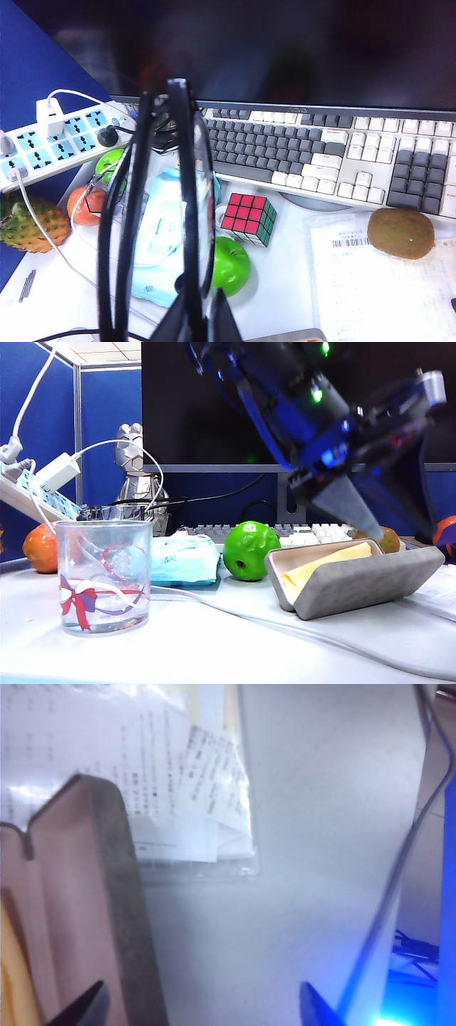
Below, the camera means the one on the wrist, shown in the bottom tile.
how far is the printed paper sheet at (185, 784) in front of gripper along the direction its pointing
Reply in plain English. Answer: The forward distance from the fingertips along the tool axis to the printed paper sheet at (185, 784) is 11.3 cm.
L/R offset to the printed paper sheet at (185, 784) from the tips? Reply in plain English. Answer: The horizontal offset in the image from the tool tip to the printed paper sheet at (185, 784) is 1.9 cm left.
